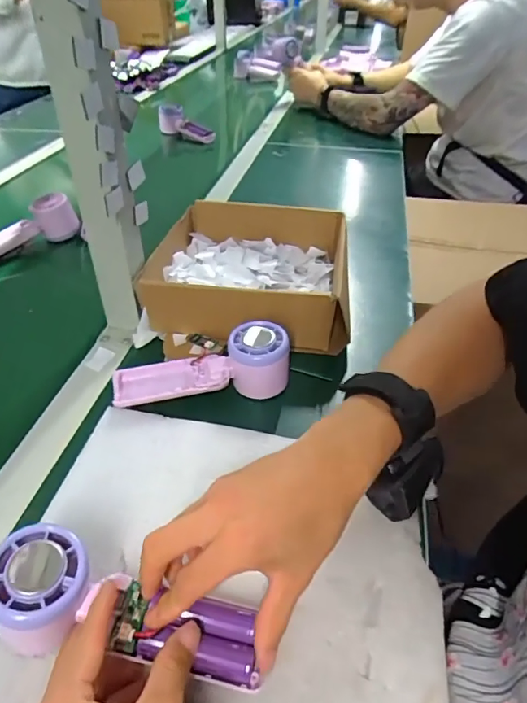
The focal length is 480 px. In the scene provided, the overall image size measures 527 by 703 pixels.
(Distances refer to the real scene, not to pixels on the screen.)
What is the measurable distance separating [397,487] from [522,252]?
2.207 feet

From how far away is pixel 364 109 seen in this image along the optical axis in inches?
42.45

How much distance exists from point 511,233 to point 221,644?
0.843m

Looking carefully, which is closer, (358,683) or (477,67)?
(358,683)

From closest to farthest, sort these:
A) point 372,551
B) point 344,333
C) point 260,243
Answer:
point 372,551 → point 344,333 → point 260,243

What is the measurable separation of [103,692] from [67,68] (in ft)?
1.394

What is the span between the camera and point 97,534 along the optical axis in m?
0.344

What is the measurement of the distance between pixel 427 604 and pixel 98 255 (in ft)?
1.321

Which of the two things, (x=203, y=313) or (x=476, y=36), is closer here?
(x=203, y=313)

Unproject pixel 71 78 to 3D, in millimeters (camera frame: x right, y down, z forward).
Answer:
(-153, -217, 366)

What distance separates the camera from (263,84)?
1603mm

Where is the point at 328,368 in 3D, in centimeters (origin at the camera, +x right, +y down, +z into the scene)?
(6.5, 1.7, 49.1)

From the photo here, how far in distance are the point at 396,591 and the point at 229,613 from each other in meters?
0.108

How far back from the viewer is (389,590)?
0.318 meters

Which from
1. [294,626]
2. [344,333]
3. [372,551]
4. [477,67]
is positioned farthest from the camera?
[477,67]

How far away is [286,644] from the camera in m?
0.293

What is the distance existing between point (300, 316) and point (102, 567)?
0.926 ft

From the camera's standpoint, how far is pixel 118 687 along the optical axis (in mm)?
271

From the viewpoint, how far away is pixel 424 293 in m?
0.824

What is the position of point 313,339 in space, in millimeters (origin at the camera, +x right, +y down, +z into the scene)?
(50, -13, 499)

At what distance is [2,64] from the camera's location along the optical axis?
1.489 meters

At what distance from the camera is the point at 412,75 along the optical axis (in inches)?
40.06

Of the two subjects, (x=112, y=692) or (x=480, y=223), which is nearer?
(x=112, y=692)
